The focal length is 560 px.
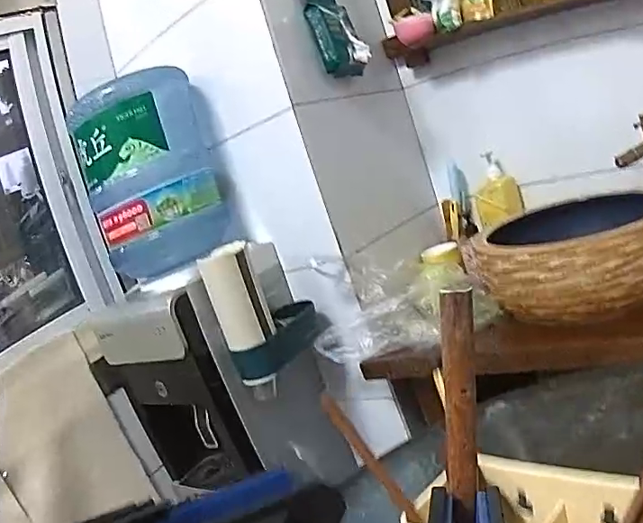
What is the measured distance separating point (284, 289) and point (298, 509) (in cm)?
97.7

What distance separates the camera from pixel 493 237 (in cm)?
100.4

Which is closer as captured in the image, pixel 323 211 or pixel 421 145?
pixel 323 211

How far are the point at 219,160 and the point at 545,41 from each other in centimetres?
72.5

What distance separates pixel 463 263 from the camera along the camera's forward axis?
1157 mm

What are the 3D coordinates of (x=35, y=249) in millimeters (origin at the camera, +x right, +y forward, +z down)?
(-667, 1163, -55)

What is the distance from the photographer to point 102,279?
4.017 ft

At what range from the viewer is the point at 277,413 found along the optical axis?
106.5 centimetres

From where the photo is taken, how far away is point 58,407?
3.439 feet

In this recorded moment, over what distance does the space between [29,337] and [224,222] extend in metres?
0.498

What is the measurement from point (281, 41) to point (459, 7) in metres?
0.378

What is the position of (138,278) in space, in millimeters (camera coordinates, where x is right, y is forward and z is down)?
(-375, 1088, 22)

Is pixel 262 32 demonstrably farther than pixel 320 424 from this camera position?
No

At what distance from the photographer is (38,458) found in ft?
3.228

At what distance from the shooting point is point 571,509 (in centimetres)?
27.2

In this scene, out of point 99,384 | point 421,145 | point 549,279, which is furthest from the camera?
point 421,145

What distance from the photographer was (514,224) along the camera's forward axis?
105.0 centimetres

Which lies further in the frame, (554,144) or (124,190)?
(554,144)

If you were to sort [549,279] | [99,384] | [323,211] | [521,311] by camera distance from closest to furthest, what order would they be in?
1. [549,279]
2. [521,311]
3. [323,211]
4. [99,384]

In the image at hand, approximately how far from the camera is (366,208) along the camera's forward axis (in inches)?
44.14

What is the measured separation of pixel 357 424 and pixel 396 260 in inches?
14.41

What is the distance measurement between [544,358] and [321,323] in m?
0.456

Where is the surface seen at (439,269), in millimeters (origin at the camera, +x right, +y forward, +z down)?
(228, 1059, 14)
